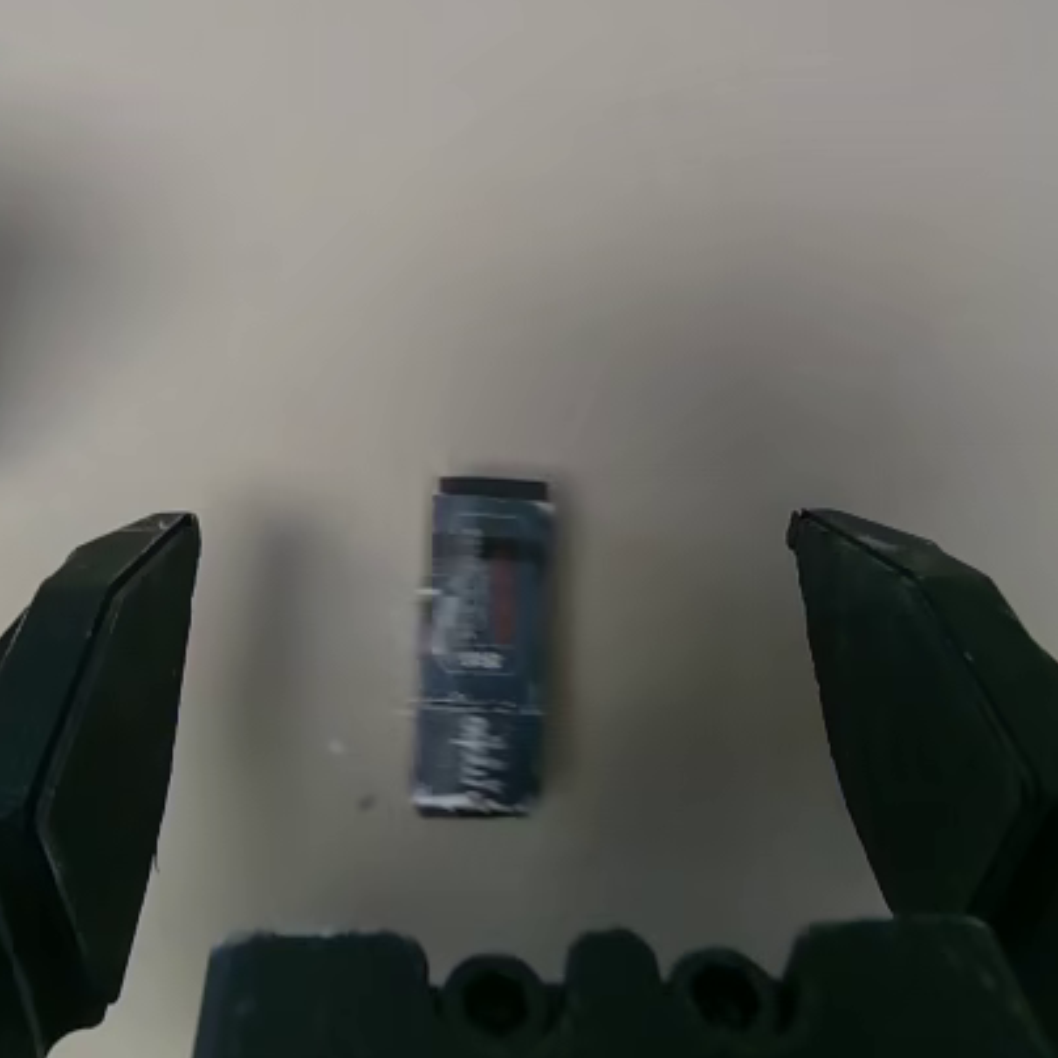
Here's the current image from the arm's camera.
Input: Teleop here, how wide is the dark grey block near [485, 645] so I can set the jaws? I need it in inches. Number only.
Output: 0.7
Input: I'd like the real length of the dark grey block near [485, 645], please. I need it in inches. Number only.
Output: 1.6
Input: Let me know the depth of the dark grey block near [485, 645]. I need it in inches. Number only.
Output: 5.0
